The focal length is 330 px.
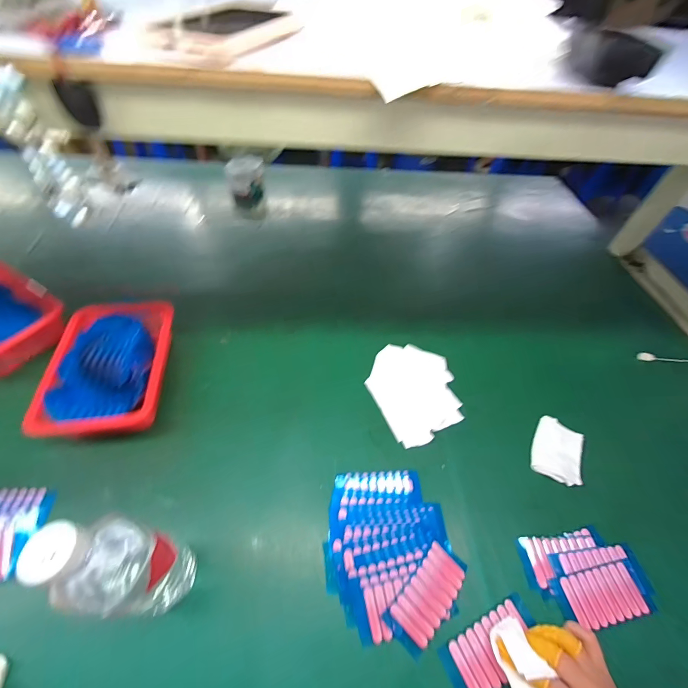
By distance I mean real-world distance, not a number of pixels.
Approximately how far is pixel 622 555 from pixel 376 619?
0.324 metres

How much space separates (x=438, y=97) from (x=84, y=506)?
58.8 centimetres

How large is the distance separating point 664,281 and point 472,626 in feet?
2.716

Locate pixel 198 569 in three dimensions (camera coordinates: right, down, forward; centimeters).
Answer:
(-17.7, 27.3, 39.7)

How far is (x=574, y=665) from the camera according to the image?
12.66 inches

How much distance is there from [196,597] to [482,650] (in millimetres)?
327

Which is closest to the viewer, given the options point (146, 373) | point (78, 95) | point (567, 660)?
point (78, 95)

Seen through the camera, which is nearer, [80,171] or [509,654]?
[509,654]

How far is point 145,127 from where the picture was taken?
25.9cm

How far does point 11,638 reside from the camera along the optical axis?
0.343m

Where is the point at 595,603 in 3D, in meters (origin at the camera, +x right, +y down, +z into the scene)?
(0.298, 0.307, 0.388)

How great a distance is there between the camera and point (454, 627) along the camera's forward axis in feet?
1.201

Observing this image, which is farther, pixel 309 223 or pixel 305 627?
pixel 309 223

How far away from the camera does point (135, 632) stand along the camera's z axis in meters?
0.359

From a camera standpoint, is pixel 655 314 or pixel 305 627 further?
pixel 655 314

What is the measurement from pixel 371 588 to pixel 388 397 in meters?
0.255

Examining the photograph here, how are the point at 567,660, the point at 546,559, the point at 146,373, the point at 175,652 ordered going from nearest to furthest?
the point at 567,660 → the point at 175,652 → the point at 546,559 → the point at 146,373

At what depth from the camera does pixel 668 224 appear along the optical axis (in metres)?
1.033

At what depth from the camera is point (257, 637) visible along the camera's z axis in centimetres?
36.9

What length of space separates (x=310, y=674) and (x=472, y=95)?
0.568m

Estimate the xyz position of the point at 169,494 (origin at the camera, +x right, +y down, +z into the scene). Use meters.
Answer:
(-0.235, 0.203, 0.441)

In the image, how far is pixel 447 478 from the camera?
473 millimetres

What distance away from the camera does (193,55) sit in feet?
0.737
